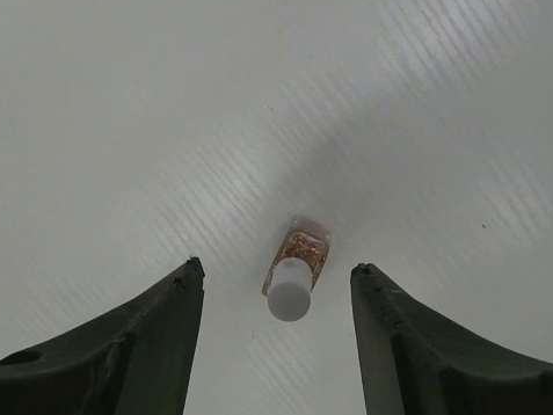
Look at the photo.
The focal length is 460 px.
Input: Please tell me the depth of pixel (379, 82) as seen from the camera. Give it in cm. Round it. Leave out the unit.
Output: 21
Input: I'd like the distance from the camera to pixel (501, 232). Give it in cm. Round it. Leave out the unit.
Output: 21
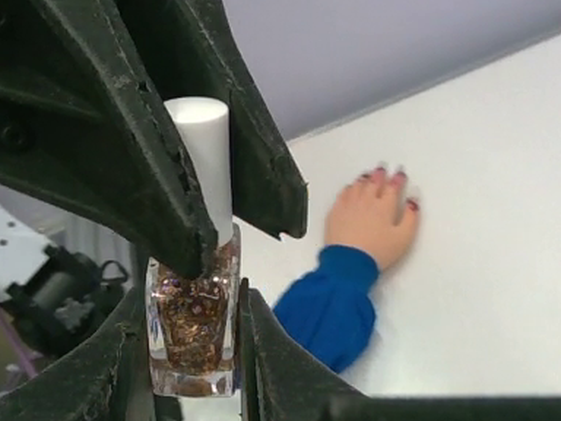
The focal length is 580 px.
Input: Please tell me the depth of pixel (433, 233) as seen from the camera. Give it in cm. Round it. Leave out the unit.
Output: 59
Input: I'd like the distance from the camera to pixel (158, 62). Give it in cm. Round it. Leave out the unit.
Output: 13
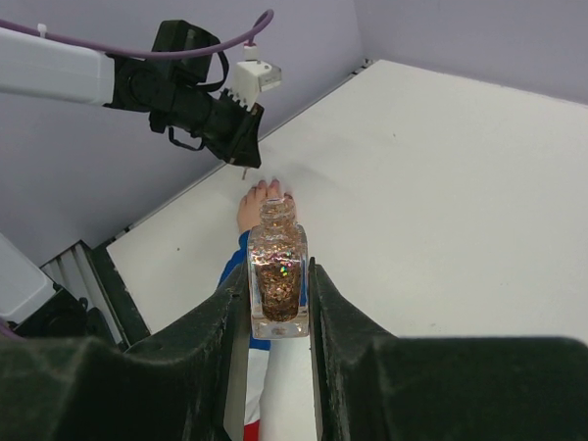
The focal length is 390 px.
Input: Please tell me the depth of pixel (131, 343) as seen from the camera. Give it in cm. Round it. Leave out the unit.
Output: 53
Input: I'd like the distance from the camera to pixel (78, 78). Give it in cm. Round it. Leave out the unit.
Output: 39
